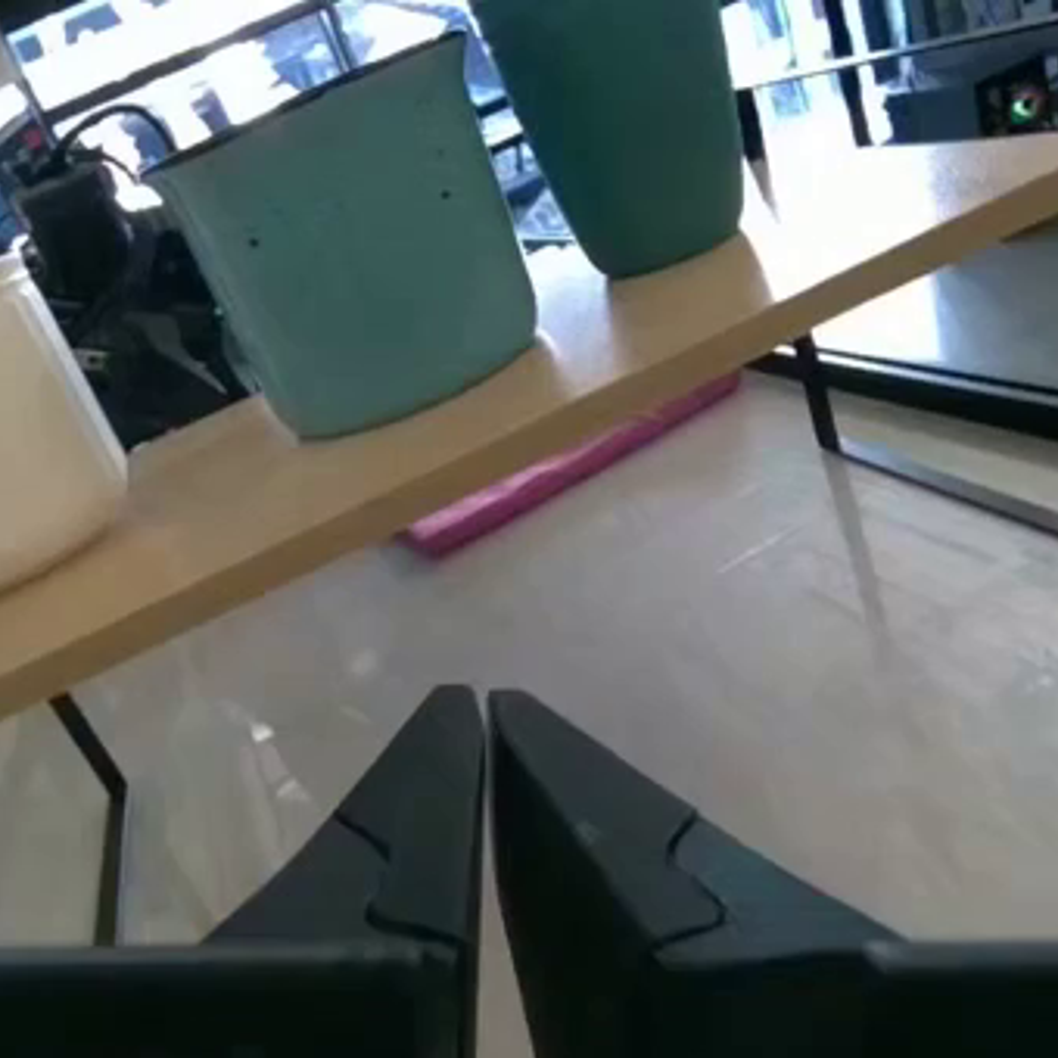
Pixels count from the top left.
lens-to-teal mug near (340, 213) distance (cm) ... 28.6
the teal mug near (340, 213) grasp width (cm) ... 9.3
